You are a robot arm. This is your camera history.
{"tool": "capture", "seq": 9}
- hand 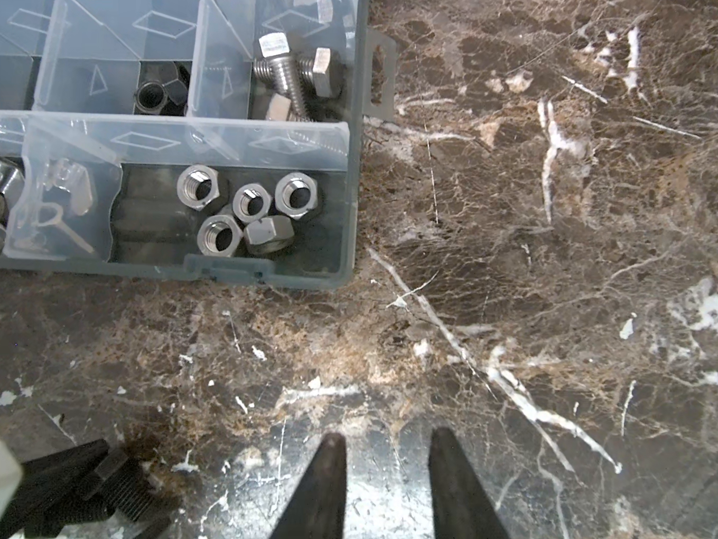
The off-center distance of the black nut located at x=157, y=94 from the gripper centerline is 14 cm to the left.
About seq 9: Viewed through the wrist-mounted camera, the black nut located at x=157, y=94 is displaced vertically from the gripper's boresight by 7 cm up.
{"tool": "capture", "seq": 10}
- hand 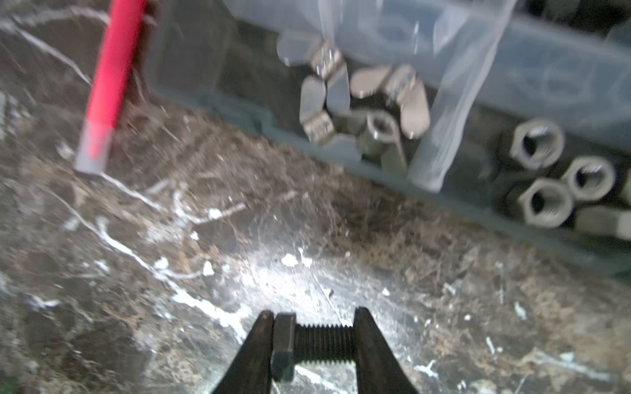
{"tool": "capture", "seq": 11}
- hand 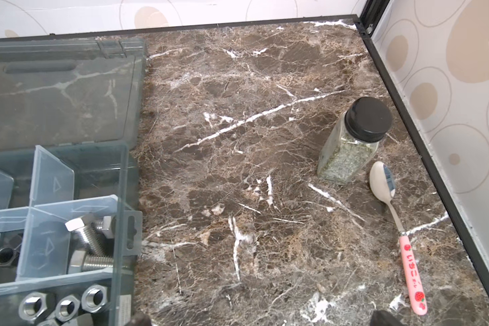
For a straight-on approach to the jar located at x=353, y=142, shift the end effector 10 cm to the right and 3 cm up.
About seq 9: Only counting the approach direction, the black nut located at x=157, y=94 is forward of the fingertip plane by 17 cm.
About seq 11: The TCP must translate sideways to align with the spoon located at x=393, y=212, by 17 cm to the right.
